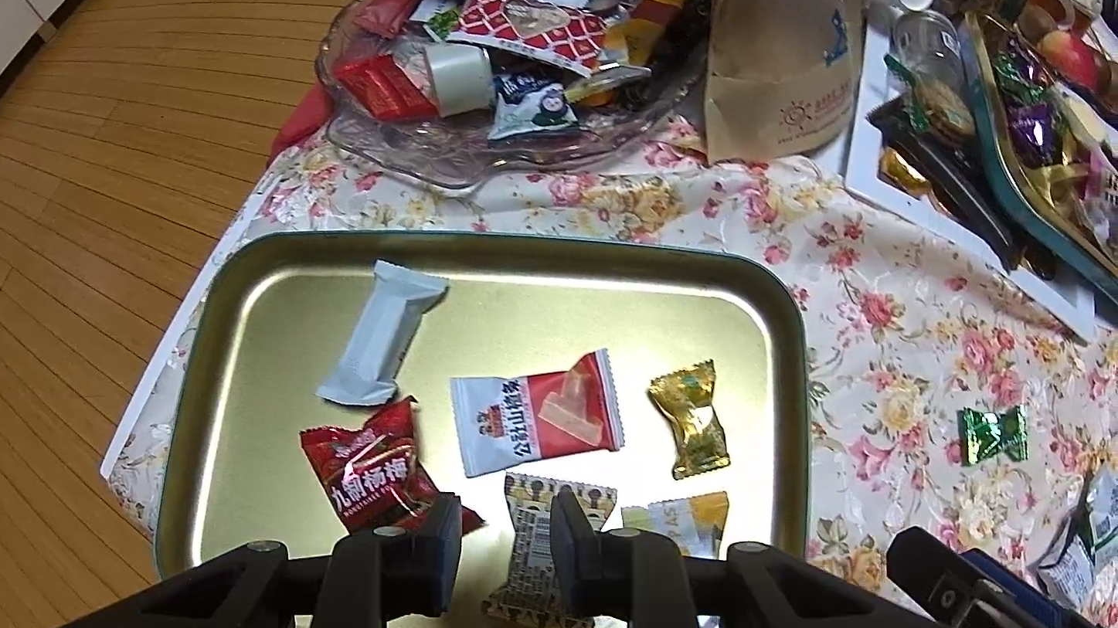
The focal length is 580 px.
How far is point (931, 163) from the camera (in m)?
0.276
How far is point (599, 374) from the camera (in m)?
0.267
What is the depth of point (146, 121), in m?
0.799
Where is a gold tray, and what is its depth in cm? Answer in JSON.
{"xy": [524, 305], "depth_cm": 29.1}
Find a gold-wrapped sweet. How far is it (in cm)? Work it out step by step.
Pixel: (683, 395)
Opposite edges: (678, 371), (707, 470)
Size in pixels = √((707 - 678)² + (470 - 371)²) = 103 px
Real size ≈ 4.9 cm
Depth = focal length × real size / size in pixels = 580 × 4.9 / 103 = 27.6 cm
